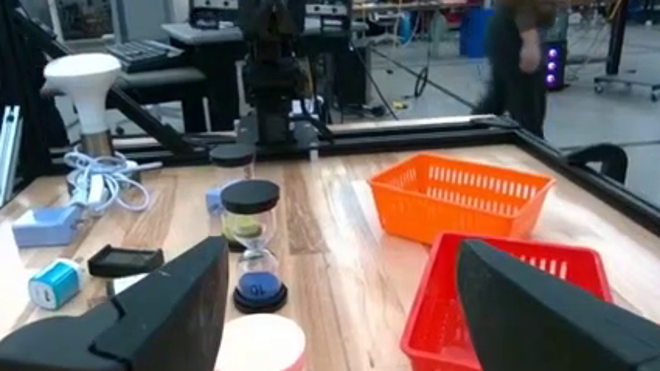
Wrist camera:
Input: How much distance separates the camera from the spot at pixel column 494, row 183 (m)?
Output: 0.557 meters or so.
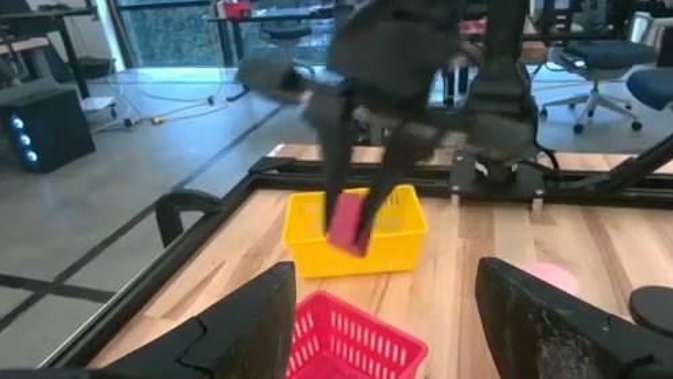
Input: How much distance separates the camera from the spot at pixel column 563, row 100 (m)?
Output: 3.187 meters or so.
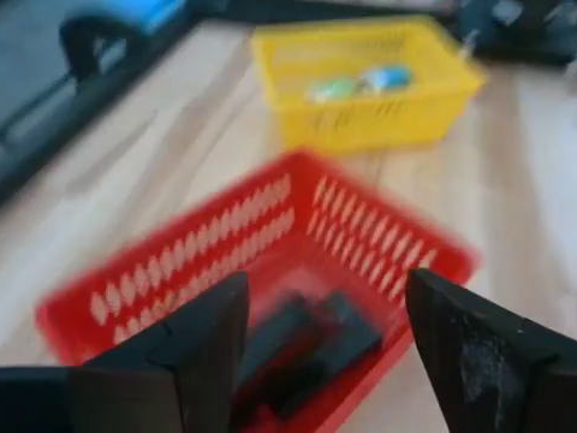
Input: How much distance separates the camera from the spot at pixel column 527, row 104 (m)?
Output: 0.349 meters or so.
